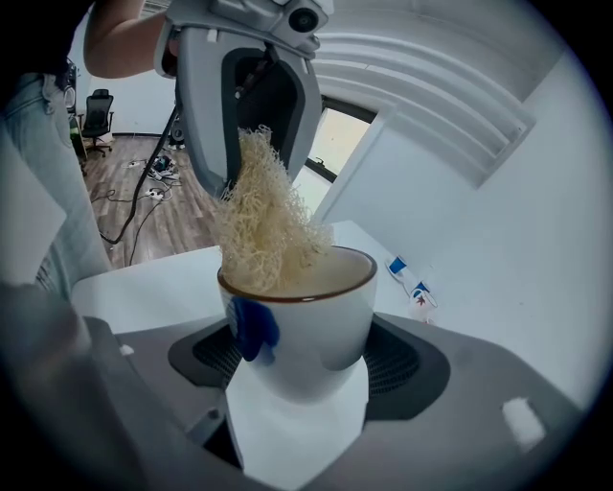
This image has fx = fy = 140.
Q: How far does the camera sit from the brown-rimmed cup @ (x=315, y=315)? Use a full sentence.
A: The z-distance from the camera to the brown-rimmed cup @ (x=315, y=315) is 4.0 centimeters.
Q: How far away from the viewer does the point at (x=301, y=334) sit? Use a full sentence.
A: The point at (x=301, y=334) lies at roughly 4.2 centimeters from the camera.
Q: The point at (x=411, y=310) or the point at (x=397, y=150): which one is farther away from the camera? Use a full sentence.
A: Between the point at (x=411, y=310) and the point at (x=397, y=150), the object deeper in the scene is the point at (x=397, y=150).
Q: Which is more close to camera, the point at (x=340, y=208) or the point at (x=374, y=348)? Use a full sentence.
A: Of the point at (x=340, y=208) and the point at (x=374, y=348), the one in front from the camera's view is the point at (x=374, y=348).
